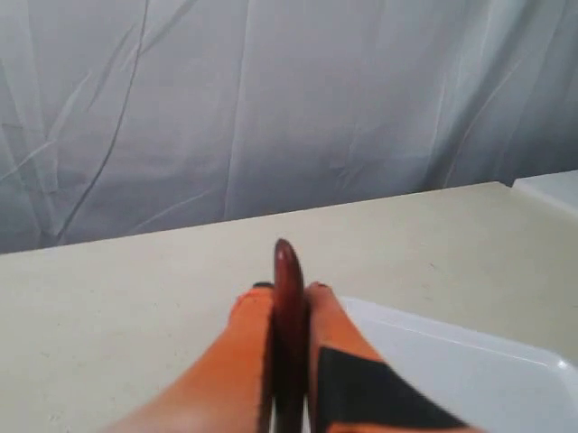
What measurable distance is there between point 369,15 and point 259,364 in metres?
0.71

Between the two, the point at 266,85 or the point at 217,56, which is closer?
the point at 217,56

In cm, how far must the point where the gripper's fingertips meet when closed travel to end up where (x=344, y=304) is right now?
36.6

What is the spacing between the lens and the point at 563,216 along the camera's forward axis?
84.9cm

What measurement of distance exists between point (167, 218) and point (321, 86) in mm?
318

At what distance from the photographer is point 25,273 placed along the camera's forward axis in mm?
436

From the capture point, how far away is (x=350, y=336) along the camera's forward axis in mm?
89

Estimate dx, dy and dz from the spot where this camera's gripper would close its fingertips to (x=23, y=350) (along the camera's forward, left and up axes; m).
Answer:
(0.238, 0.212, -0.091)

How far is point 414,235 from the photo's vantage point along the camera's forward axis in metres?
0.66

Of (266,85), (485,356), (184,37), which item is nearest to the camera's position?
(485,356)

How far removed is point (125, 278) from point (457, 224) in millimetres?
517

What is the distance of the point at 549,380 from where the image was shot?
42.8cm

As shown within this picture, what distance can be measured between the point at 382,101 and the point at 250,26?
0.29 metres

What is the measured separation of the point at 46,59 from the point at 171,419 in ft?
1.80

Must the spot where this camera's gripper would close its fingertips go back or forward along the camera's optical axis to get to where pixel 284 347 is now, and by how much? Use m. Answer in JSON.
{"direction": "back", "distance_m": 0.026}

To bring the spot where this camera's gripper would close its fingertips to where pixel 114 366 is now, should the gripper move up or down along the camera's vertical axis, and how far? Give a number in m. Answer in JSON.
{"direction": "down", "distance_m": 0.105}

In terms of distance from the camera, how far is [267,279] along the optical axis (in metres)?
0.51

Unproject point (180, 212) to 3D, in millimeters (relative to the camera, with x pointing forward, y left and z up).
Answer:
(685, 166, -25)

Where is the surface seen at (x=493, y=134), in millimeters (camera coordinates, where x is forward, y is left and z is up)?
(1012, -465, 139)

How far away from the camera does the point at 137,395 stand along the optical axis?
1.123ft

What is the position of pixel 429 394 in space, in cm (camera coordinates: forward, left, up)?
(39.4, -12.4, -17.4)

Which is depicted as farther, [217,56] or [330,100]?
[330,100]

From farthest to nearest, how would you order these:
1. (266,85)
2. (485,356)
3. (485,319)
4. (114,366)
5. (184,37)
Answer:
(266,85)
(184,37)
(485,319)
(485,356)
(114,366)

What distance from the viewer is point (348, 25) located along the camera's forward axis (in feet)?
2.25

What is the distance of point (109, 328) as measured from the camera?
394 millimetres

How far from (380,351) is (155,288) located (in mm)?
231

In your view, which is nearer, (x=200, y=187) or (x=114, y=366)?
(x=114, y=366)
